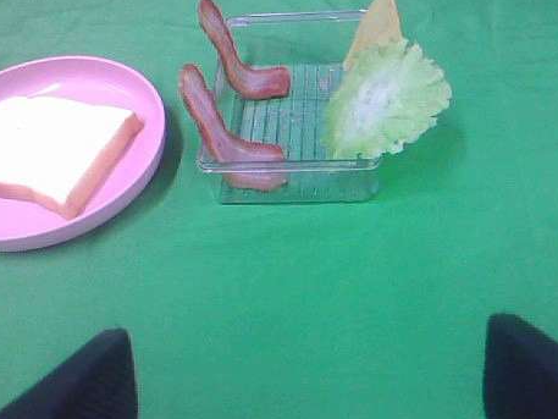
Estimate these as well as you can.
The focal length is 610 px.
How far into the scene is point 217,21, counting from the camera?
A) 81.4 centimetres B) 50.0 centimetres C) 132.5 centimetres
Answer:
B
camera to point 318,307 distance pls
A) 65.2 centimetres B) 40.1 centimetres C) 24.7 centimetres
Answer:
B
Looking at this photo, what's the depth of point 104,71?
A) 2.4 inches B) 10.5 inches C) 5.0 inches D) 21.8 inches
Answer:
D
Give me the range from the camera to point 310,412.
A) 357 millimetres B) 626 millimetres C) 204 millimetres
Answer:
A
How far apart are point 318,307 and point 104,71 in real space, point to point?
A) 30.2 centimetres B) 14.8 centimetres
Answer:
A
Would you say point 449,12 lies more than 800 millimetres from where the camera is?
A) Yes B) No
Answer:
B
